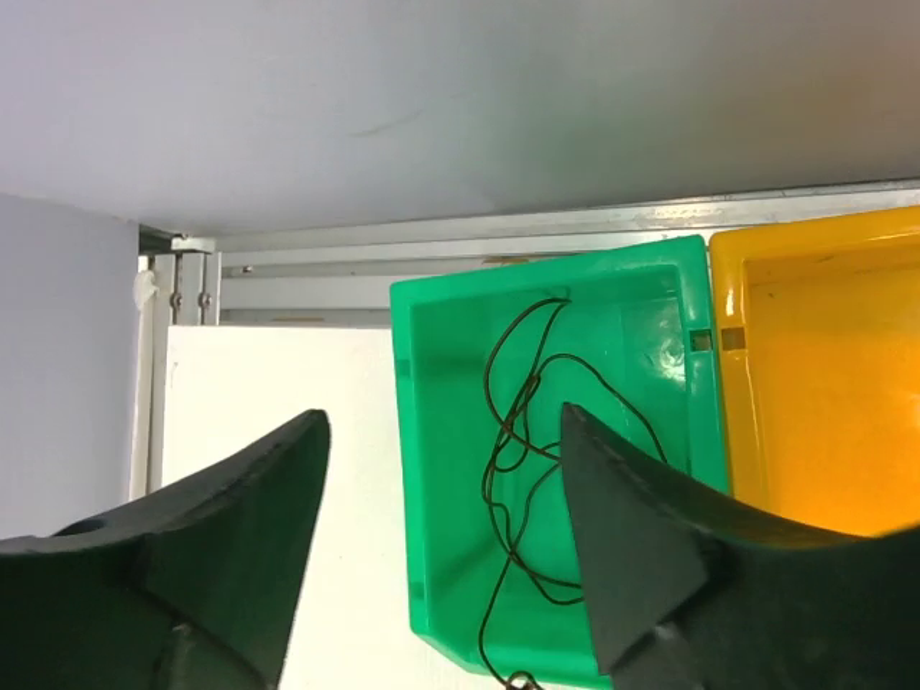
**How far apart sideways are the gripper tips and the green plastic bin at (637, 319), and in what direction?**
Best guess: 8.7 centimeters right.

**What's the approach-axis offset to the green plastic bin at (637, 319) from the fingertips?**
Something like 9.9 centimeters.

**In this picture, the yellow bin at (815, 301) is left of the gripper or right?**
I'm going with right.

**Question for the scene: gripper goes 18 centimeters ahead in its facing direction — is the yellow bin at (815, 301) still beyond it? (Y/N)**
N.

